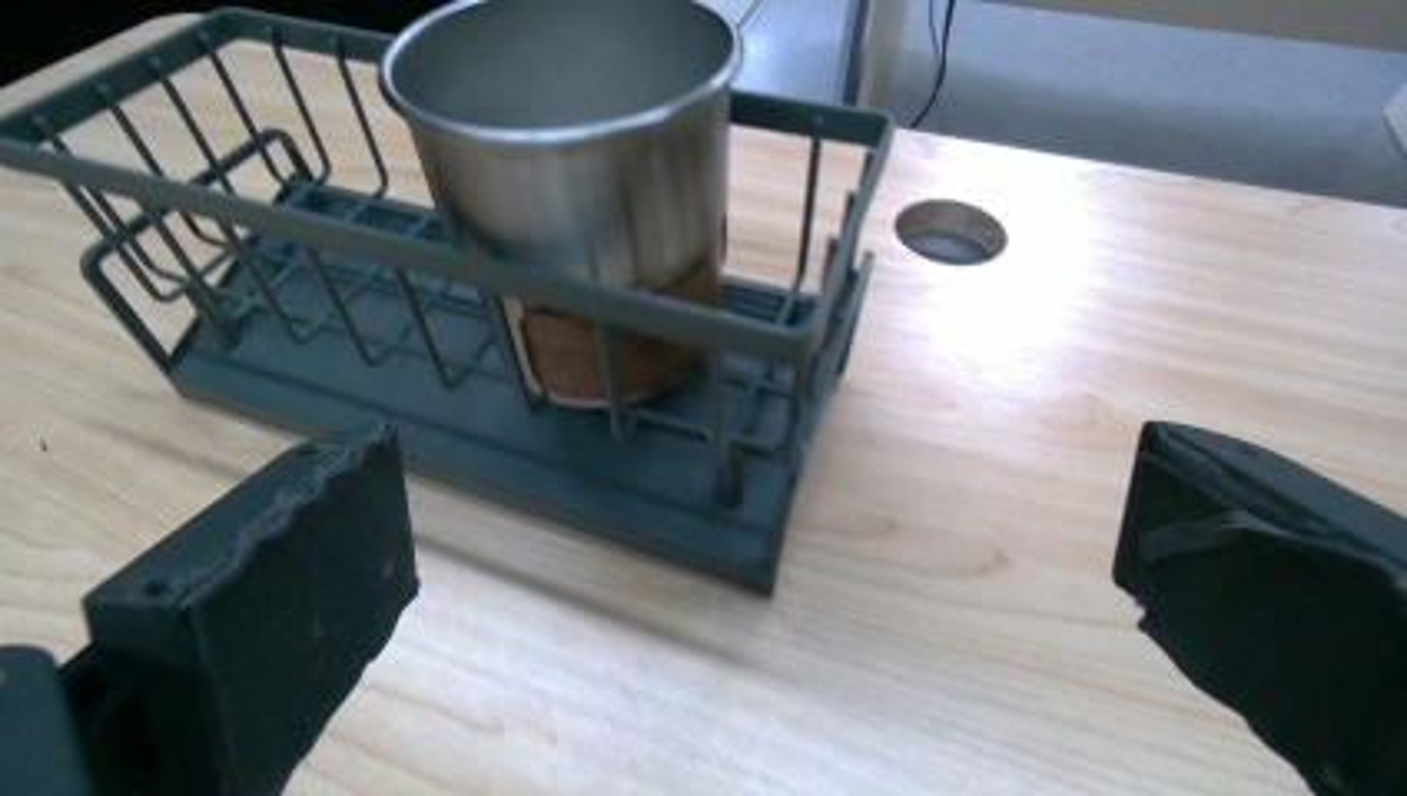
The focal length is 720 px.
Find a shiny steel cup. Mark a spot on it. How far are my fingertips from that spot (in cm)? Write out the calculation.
Where the fingertips would meet: pixel (759, 439), depth ≈ 11.2 cm
Shiny steel cup: pixel (559, 94), depth ≈ 19.4 cm
Forward = object depth - fingertip depth = 19.4 - 11.2 = 8.2 cm
Right of the fingertips ≈ -4.7 cm
Down from the fingertips ≈ -8.8 cm
Distance = sqrt(forward^2 + right^2 + down^2) = sqrt(8.2^2 + (-4.7)^2 + (-8.8)^2) = 12.9 cm
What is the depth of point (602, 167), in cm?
13.7
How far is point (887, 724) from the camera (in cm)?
18.8
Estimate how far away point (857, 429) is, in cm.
25.2
